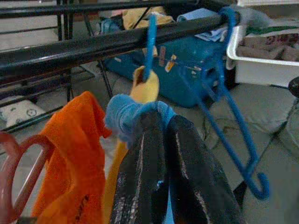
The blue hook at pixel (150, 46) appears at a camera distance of 16.2 centimeters.
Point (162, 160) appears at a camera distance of 6.3 centimeters.
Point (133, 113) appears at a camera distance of 10.9 centimeters.
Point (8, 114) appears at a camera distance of 110.7 centimeters.
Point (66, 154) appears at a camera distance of 24.3 centimeters.
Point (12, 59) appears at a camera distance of 10.9 centimeters.
